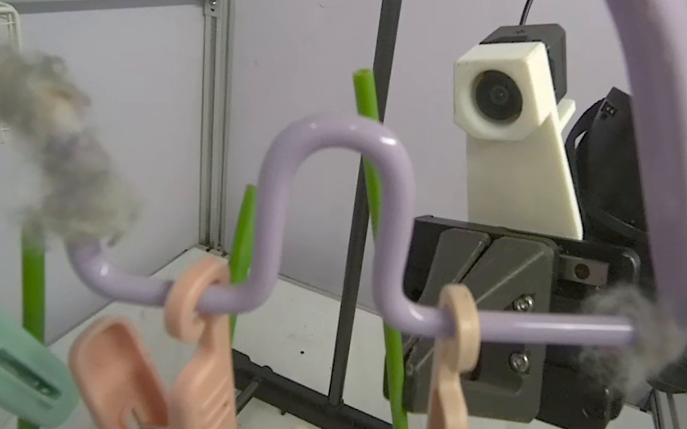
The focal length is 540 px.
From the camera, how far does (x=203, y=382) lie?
0.099 m

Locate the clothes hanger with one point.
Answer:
[669,116]

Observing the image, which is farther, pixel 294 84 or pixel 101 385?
pixel 294 84

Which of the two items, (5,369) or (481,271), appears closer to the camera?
(5,369)

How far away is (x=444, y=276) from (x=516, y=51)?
0.277ft

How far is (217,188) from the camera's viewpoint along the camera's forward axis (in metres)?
0.919

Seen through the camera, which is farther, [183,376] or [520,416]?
[520,416]

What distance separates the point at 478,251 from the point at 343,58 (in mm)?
592

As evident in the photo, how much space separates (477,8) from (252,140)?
0.398m

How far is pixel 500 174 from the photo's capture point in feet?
0.744

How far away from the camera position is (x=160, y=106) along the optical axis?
30.57 inches

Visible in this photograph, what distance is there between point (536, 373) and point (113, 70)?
0.631 metres

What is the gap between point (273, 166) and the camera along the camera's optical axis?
8.4cm

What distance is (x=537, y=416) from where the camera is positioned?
0.221 metres

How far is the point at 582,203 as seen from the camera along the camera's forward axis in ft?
0.903

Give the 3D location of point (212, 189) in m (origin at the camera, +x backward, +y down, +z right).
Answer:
(-0.919, -0.040, -0.213)

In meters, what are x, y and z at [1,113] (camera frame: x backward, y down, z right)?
(-0.079, -0.013, -0.047)

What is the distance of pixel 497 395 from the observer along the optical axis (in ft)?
0.664
